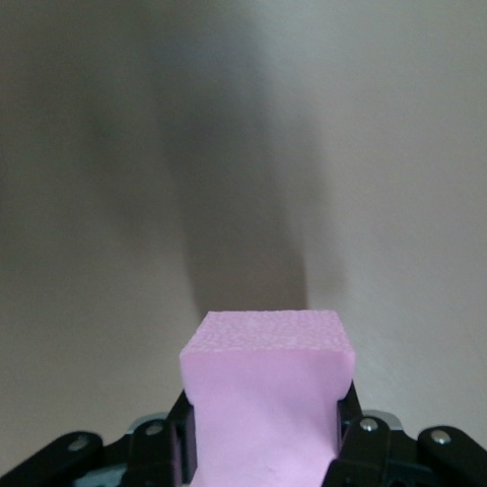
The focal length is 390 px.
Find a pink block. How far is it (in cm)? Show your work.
Position in the image: (267, 374)
Edges: (189, 398), (341, 398)
Apparent span = 341 - 189 = 152 px
Real span ≈ 5.2 cm
Distance from the camera = focal length * real span / apparent span = 390 * 5.2 / 152 = 13.3 cm
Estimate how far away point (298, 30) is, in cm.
23.7
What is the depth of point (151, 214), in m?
0.239
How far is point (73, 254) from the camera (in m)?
0.239
